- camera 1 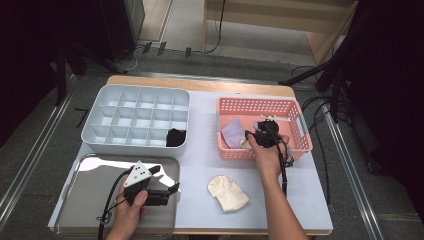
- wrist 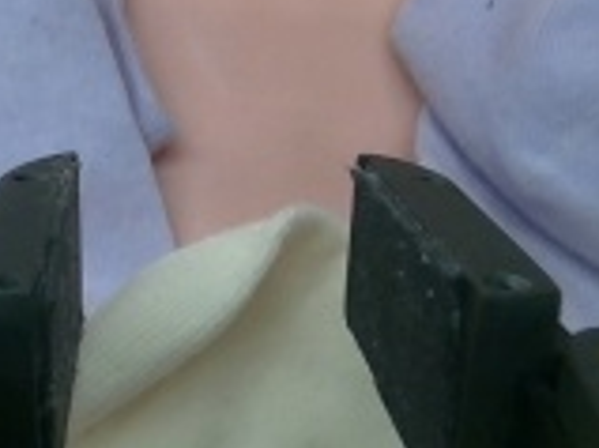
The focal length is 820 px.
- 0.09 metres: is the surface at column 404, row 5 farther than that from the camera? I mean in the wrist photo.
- yes
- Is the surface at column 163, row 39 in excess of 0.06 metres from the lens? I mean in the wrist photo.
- yes
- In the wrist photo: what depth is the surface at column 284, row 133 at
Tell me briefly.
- About 0.147 metres.
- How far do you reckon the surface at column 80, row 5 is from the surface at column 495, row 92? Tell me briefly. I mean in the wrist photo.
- approx 0.071 metres
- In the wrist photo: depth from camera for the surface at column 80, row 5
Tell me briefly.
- The camera is 0.140 metres from the surface at column 80, row 5.
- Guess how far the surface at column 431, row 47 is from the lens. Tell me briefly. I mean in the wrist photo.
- About 0.147 metres.
